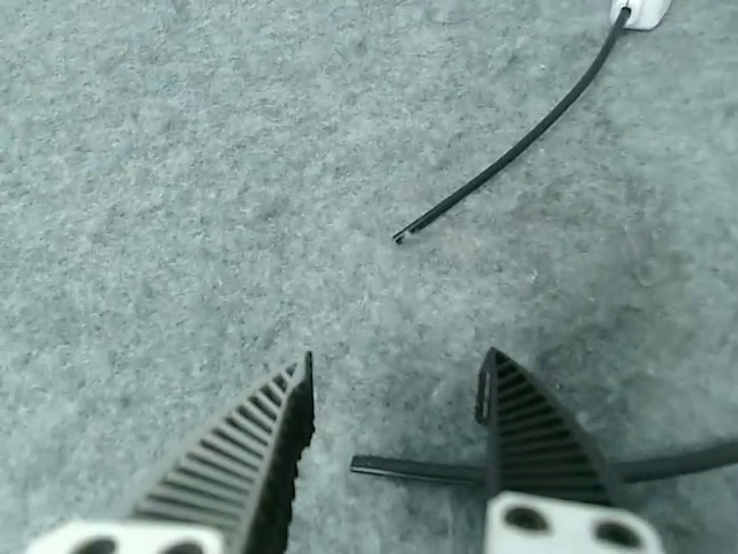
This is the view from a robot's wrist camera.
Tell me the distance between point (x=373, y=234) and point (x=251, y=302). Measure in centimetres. 5.2 cm
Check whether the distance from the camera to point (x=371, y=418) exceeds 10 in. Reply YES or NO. NO
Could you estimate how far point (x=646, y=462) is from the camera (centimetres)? 14.7 cm
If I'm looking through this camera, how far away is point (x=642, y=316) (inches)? 6.6 in
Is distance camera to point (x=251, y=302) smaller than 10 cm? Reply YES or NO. NO
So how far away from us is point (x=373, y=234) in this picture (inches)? 7.7 in
